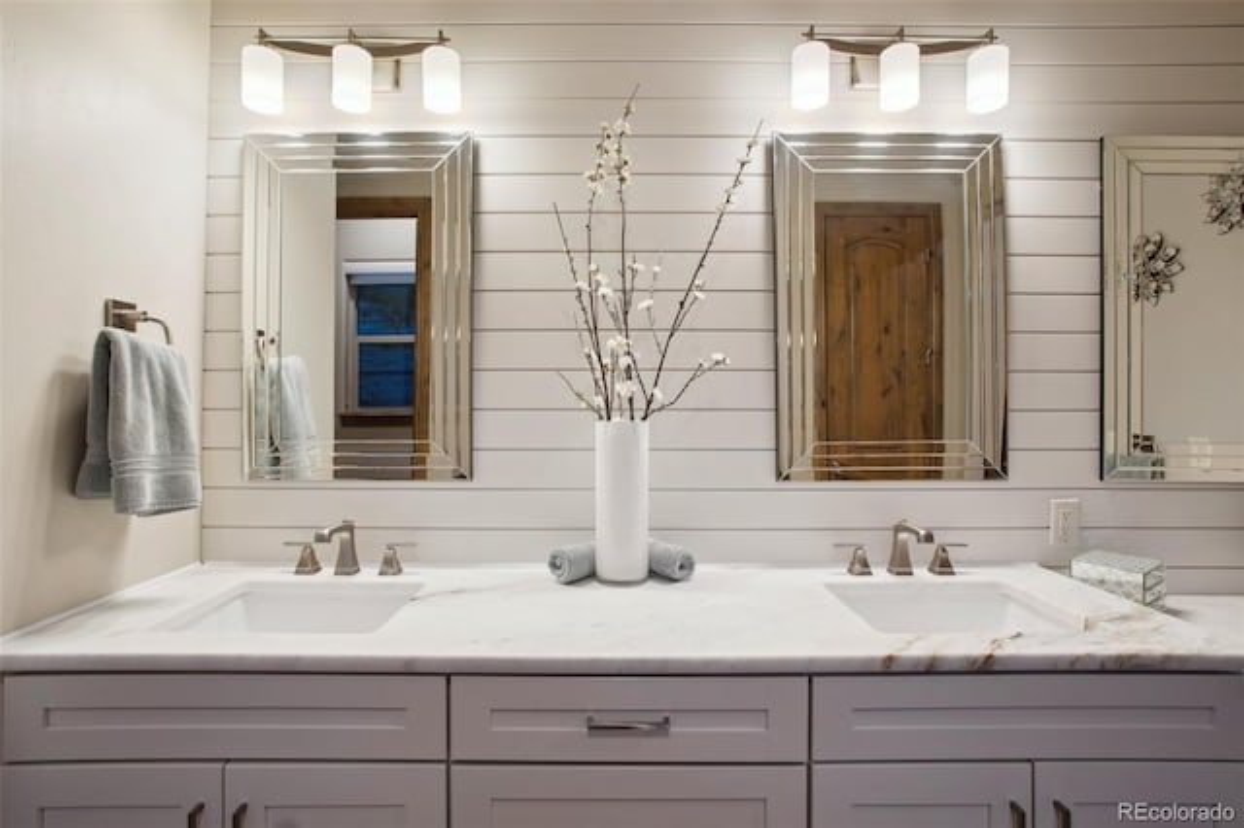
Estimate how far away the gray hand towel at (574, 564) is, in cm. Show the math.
Endpoints: (547, 564), (595, 564)
Physical size: about 10.9 cm
Size in pixels = 595 - 547 = 48 px
Focal length: about 600 px
Depth = focal length * physical size / size in pixels = 600 * 10.9 / 48 = 136.2 cm
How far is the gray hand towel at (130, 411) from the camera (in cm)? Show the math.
Endpoints: (133, 332), (133, 516)
Physical size: about 35.7 cm
Size in pixels = 516 - 332 = 184 px
Depth = focal length * physical size / size in pixels = 600 * 35.7 / 184 = 116.4 cm
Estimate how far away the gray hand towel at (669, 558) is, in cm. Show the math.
Endpoints: (648, 561), (695, 561)
Physical size: about 10.7 cm
Size in pixels = 695 - 648 = 47 px
Depth = focal length * physical size / size in pixels = 600 * 10.7 / 47 = 136.6 cm
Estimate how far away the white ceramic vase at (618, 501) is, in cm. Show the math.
Endpoints: (622, 419), (621, 583)
Physical size: about 36.8 cm
Size in pixels = sqrt((622 - 621)^2 + (583 - 419)^2) = 164 px
Depth = focal length * physical size / size in pixels = 600 * 36.8 / 164 = 134.6 cm
